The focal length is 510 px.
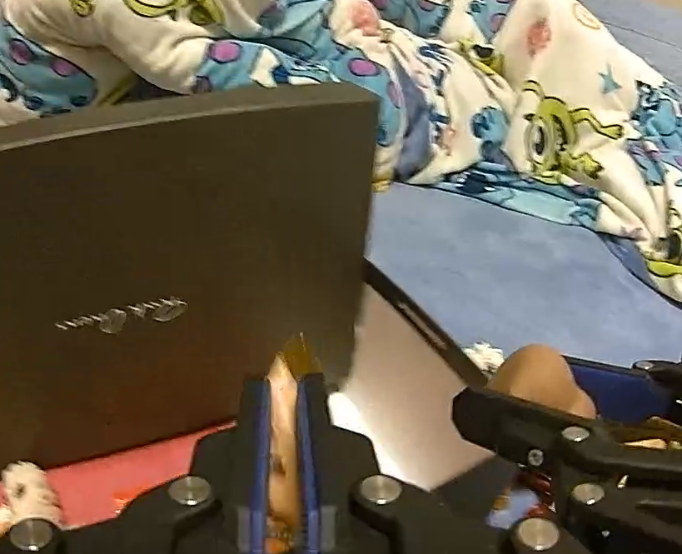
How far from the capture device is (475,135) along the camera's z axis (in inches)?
30.21

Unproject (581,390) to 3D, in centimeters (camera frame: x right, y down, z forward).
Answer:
(8.4, 3.9, 16.0)

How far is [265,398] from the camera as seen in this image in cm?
11.2

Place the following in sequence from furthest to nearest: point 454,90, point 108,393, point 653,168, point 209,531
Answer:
1. point 454,90
2. point 653,168
3. point 108,393
4. point 209,531

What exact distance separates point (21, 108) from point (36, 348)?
0.500 meters

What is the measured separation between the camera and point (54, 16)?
47.3cm

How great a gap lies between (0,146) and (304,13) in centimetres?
58.5

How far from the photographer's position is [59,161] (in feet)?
0.649

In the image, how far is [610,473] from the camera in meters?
0.104

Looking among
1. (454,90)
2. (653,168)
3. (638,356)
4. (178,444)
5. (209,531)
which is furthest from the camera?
(454,90)

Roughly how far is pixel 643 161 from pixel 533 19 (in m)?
0.299

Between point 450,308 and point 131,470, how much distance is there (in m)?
0.337

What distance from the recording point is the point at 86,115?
0.716 feet

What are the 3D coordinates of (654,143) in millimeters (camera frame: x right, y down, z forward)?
(515, -206, 697)

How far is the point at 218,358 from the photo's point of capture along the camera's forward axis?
305 millimetres

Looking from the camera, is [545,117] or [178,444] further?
[545,117]

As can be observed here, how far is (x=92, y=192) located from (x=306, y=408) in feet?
0.534

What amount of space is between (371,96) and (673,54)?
0.956 metres

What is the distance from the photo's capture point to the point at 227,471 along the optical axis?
0.088 metres

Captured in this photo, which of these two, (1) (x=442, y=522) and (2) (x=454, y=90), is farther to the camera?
(2) (x=454, y=90)

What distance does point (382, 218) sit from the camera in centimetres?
66.5

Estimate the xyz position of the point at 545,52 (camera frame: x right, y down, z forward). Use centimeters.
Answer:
(34.6, -36.2, 73.8)

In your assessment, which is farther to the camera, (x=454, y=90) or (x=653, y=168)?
(x=454, y=90)
